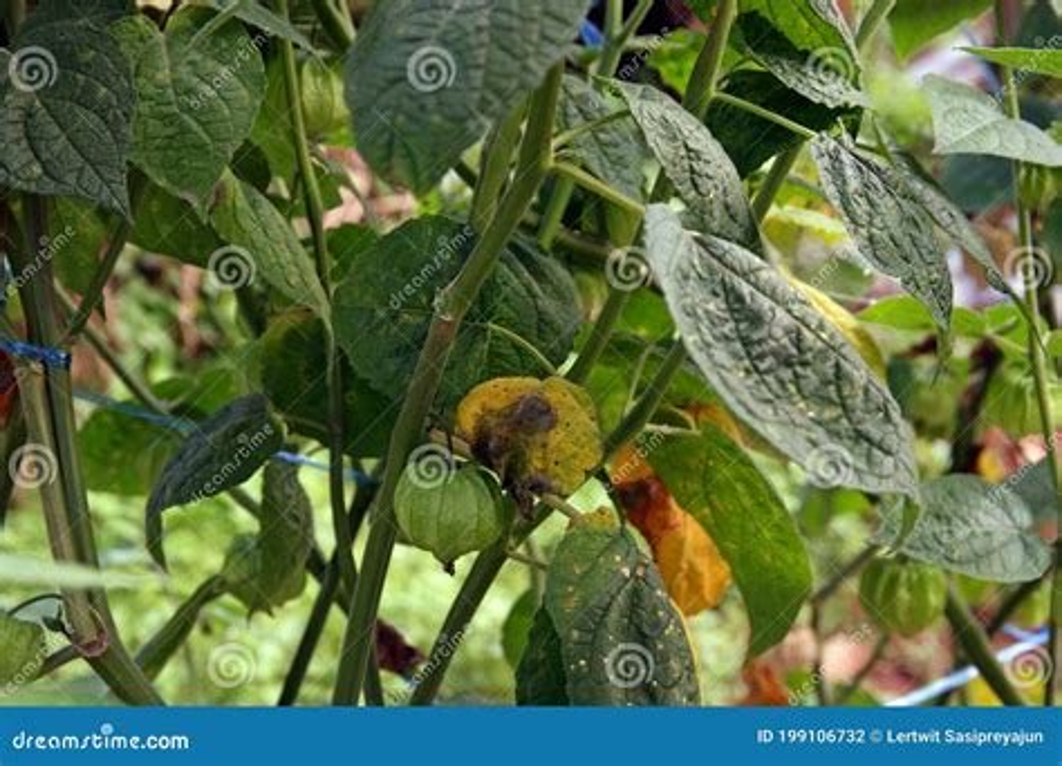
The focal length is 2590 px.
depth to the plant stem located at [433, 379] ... 775 millimeters
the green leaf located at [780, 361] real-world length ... 100 millimeters
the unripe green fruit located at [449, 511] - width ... 33 millimeters
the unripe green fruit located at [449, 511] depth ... 782 millimeters
